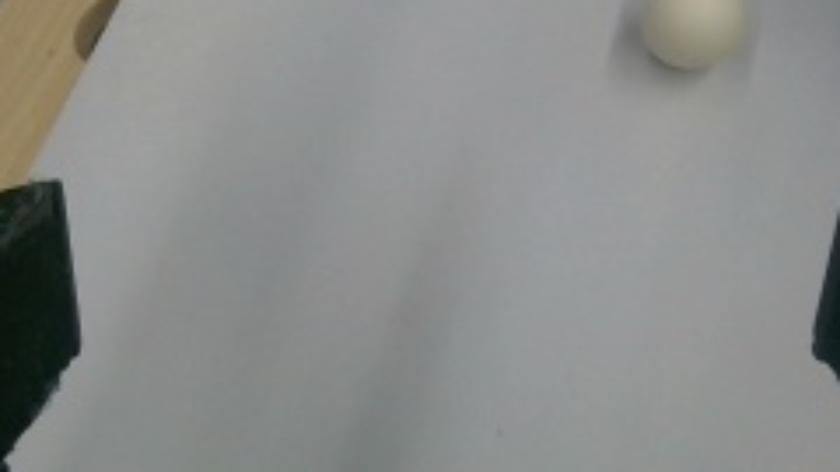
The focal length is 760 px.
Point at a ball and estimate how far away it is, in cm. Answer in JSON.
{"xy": [694, 19], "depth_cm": 29.8}
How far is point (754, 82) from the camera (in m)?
0.320
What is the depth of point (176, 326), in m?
0.326
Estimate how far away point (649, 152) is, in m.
0.317
